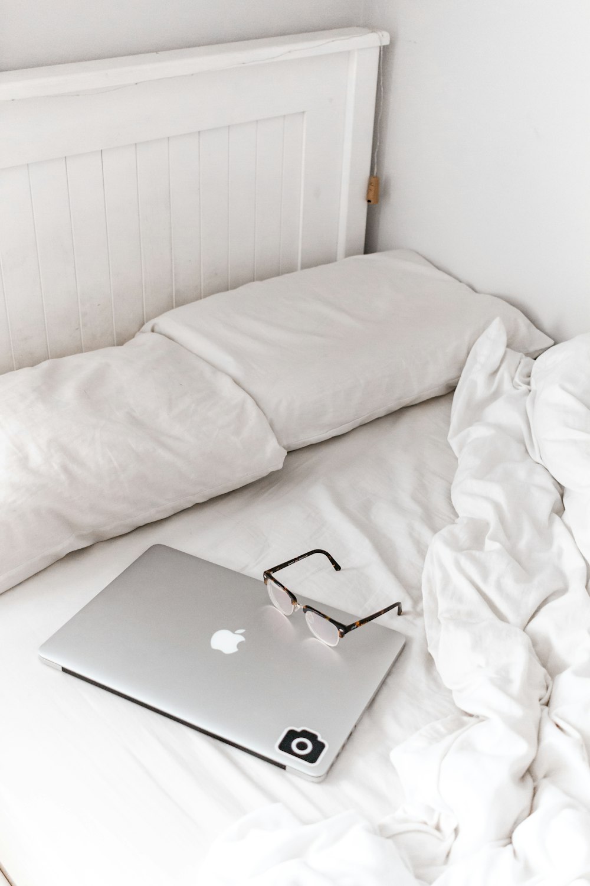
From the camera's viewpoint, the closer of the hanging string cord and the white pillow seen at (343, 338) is the white pillow.
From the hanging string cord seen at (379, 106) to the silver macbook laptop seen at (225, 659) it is 1.10 m.
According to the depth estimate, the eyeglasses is 1.40 m from the camera.
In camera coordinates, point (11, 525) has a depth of 1.46 m.
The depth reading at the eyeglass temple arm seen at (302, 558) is 1.51 m.
